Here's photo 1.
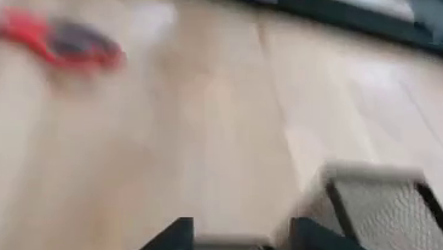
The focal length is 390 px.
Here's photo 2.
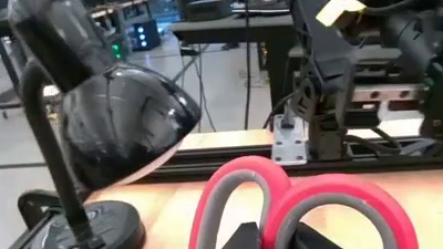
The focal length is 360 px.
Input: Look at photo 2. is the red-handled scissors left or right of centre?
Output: right
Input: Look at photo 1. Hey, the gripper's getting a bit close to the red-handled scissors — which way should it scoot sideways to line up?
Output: left
